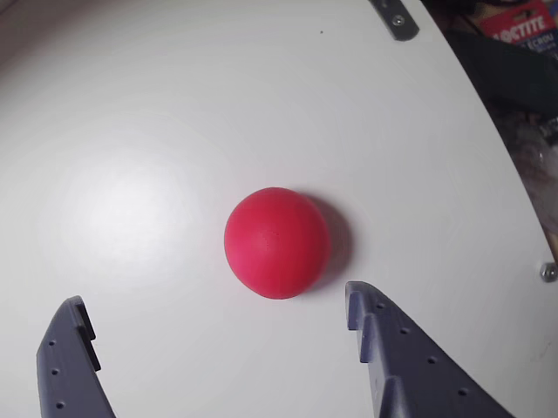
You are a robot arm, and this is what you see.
The distance between the lens and the spot at pixel (302, 376) is 29 cm.
In this image, the depth of the spot at pixel (69, 133) is roughly 30 cm.
The depth at the spot at pixel (285, 340) is 29 cm.
The straight-line distance between the spot at pixel (512, 50) and the spot at pixel (364, 36) is 22 cm.
The spot at pixel (512, 50) lies at roughly 44 cm from the camera.
